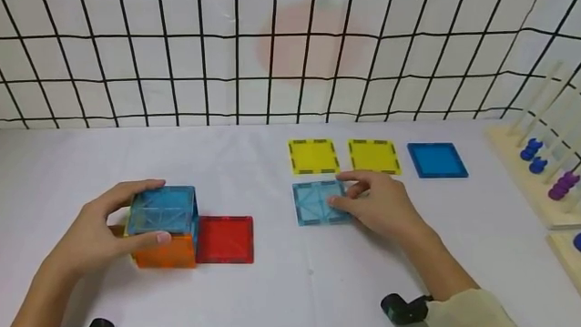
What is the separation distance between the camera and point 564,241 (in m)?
0.649

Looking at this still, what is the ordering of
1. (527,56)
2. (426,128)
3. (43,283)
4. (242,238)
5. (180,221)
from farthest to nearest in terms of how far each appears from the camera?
(426,128) > (527,56) > (242,238) > (180,221) > (43,283)

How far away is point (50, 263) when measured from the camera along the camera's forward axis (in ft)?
1.519

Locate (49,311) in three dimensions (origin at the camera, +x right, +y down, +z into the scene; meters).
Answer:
(-0.249, 0.170, 0.445)

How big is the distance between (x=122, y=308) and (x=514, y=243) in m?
0.521

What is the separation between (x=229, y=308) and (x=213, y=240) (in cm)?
10.2

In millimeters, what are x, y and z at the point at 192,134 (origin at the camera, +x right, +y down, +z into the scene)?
(-167, -54, 734)

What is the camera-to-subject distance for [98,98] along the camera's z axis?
2.255 ft

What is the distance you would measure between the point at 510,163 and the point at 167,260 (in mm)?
539

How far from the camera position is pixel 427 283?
52.9cm

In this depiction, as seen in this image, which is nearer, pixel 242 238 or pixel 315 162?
pixel 242 238

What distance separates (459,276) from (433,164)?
256mm

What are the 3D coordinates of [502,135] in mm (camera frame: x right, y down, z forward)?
(339, -53, 758)

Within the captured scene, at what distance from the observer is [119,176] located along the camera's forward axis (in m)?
0.676

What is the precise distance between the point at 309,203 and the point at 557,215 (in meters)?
0.341

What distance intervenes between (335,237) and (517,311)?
9.27 inches

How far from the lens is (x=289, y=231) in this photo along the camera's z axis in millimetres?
622

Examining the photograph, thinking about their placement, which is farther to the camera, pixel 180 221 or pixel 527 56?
pixel 527 56

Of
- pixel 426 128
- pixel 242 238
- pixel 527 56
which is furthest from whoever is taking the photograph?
pixel 426 128

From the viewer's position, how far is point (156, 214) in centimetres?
53.4

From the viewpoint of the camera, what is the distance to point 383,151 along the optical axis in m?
0.737

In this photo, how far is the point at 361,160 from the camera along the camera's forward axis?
0.724 metres

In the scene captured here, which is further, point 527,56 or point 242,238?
point 527,56
